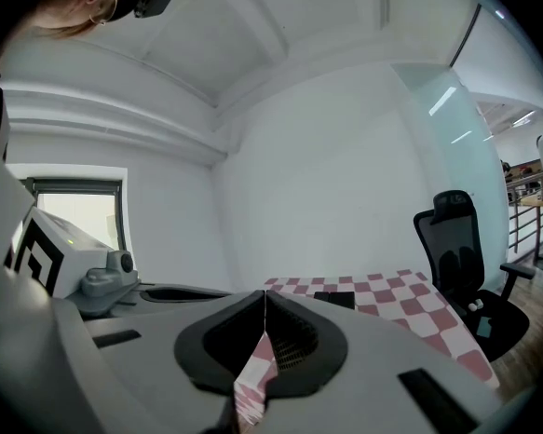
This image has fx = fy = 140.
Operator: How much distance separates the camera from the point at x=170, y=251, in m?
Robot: 1.107 m
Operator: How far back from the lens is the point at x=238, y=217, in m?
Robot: 1.590 m
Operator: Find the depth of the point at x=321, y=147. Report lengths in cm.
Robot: 117.5 cm
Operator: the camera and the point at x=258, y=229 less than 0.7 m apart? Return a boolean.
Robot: false
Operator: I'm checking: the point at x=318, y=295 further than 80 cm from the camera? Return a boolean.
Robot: false
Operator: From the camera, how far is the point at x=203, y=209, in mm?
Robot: 1554 mm
